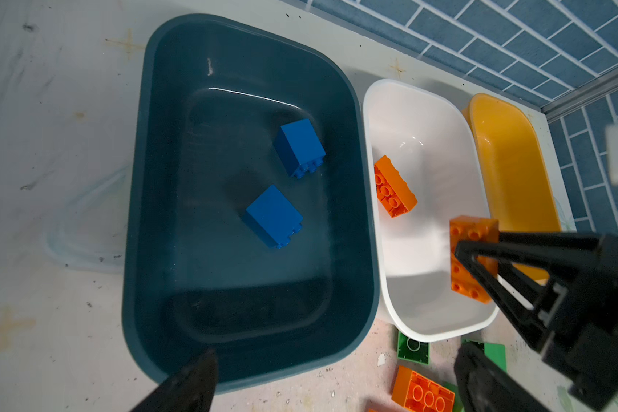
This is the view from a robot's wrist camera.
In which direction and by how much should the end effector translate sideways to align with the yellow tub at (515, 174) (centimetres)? 29.0 to the right
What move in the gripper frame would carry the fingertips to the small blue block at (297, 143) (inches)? 1.3 to the left, 1.5 up, 6.8 forward
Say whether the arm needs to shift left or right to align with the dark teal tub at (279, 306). left
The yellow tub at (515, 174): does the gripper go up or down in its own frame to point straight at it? down
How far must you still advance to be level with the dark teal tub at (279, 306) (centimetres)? 10.1
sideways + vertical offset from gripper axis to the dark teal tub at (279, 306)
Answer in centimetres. 4.7 to the left, 8.2 down
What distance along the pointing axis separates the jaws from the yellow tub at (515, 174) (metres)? 0.307
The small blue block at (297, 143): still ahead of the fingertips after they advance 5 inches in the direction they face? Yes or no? yes
